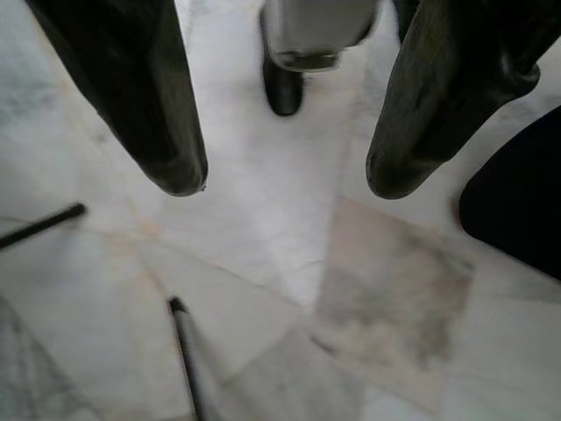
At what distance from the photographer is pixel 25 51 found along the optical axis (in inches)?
21.80

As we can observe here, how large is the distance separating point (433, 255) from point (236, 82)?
0.451m

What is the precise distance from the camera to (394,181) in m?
0.093

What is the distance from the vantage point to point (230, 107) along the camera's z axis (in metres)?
0.580

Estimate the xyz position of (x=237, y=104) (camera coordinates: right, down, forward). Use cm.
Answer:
(-7.5, -18.2, 57.9)

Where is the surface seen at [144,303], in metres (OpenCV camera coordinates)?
(-0.241, 0.156, 0.608)

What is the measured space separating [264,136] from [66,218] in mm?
362

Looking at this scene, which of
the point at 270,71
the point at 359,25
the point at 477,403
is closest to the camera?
the point at 359,25

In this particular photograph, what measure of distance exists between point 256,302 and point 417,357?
32.2cm

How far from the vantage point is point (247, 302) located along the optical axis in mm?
611

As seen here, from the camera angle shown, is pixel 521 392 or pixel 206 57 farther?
pixel 521 392

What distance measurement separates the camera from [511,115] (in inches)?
23.31

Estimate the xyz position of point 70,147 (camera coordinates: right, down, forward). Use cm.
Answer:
(-35.6, -11.2, 58.5)

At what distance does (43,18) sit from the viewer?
0.239 feet

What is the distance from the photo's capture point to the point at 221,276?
0.606 m

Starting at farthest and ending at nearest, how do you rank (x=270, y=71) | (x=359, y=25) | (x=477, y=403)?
(x=477, y=403) → (x=270, y=71) → (x=359, y=25)

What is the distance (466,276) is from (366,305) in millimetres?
193

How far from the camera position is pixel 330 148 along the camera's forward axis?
589mm

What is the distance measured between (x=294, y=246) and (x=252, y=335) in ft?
0.574

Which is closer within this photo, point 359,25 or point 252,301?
point 359,25

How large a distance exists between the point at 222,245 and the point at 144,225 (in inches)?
5.45

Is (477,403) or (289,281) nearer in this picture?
(289,281)

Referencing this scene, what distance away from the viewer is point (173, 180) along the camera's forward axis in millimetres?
88
